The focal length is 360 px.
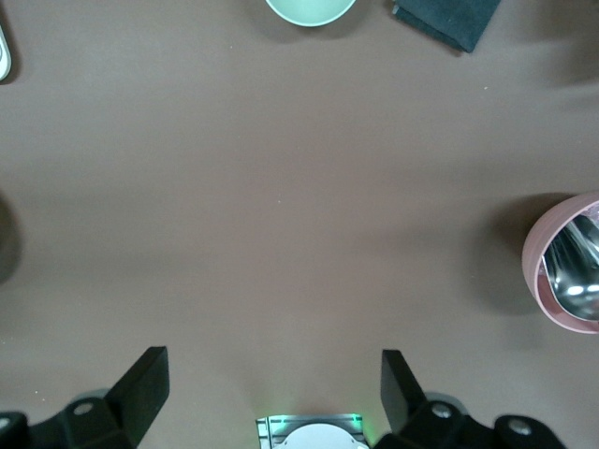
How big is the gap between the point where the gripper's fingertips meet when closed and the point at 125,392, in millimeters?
67

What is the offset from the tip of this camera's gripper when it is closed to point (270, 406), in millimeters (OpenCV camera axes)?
(-47, 270, 495)

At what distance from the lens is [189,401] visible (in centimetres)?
65.8

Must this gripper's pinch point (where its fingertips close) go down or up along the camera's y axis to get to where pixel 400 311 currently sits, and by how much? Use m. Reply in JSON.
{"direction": "down", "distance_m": 0.078}

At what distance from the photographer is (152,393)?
0.134 meters

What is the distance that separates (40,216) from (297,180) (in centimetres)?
39.1

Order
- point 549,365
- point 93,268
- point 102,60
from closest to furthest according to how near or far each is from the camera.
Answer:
point 102,60 → point 93,268 → point 549,365

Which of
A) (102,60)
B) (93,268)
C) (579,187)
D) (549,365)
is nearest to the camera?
(102,60)

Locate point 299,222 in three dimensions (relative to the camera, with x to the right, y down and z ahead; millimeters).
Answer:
(-3, -6, 538)

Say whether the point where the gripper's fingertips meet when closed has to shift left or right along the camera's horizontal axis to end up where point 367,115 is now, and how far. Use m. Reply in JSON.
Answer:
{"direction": "right", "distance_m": 0.099}

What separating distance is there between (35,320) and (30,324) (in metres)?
0.013

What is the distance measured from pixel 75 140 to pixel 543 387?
85.8 cm

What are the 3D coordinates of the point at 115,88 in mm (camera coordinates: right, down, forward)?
(-248, -184, 478)

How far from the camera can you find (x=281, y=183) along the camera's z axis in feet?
1.702

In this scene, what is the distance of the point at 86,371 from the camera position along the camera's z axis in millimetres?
638

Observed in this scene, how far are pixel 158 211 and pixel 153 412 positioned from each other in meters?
0.439

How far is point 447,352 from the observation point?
0.612 meters

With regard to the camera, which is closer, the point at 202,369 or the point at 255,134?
the point at 255,134

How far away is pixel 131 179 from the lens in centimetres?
51.9

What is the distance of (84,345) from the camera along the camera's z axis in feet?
2.031

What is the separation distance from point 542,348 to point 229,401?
0.552 m

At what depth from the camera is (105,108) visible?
1.597ft

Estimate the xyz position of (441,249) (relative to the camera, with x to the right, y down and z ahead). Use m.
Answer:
(0.212, 0.035, 0.549)

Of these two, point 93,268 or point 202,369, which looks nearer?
point 93,268

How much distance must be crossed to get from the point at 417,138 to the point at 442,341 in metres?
0.342

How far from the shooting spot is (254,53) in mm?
462
